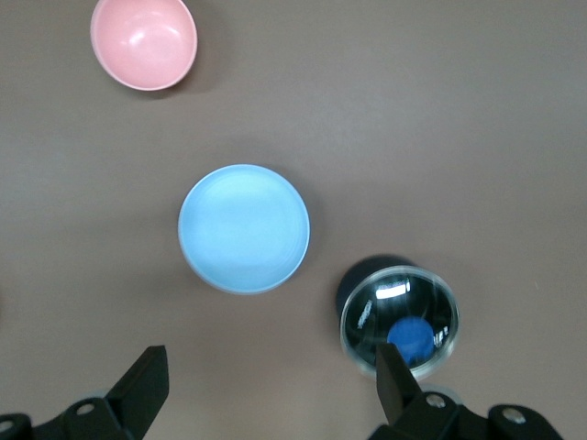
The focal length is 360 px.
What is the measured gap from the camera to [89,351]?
59.5 cm

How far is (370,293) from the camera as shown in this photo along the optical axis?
1.604ft

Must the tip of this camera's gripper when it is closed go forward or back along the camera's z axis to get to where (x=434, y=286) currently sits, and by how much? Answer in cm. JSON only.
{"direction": "forward", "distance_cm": 32.3}

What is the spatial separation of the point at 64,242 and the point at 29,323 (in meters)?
0.15

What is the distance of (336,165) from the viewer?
554 mm

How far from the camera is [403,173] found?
0.56 meters

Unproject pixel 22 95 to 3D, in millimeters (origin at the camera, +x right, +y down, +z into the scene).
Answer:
(-412, -190, 530)

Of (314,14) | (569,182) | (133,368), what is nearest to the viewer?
(133,368)

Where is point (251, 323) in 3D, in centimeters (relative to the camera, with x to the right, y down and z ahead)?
(-7.4, 17.0, 59.2)

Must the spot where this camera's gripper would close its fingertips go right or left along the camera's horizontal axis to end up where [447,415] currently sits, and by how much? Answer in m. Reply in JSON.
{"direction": "right", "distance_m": 0.053}

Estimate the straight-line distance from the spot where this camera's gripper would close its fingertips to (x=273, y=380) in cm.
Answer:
49.2

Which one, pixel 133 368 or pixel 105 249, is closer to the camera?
pixel 133 368

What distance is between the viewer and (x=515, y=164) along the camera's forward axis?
556 mm

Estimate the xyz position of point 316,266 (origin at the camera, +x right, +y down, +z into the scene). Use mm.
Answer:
(34, 73, 580)

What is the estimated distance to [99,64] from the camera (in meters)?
0.53

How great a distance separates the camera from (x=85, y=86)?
529 millimetres

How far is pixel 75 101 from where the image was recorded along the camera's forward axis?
1.747 ft

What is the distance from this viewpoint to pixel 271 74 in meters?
0.53

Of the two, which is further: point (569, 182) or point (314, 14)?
point (569, 182)

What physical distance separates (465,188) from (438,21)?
253 mm

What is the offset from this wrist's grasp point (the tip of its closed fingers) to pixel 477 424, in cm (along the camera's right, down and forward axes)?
(6.2, -0.2, -6.4)

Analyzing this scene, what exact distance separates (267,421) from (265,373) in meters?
0.09

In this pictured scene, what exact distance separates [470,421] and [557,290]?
2.062 ft

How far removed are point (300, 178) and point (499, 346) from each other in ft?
1.47

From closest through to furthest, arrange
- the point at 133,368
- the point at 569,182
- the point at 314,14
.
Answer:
the point at 133,368 < the point at 314,14 < the point at 569,182

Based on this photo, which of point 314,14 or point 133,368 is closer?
point 133,368

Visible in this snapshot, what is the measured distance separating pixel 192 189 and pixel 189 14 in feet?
0.80
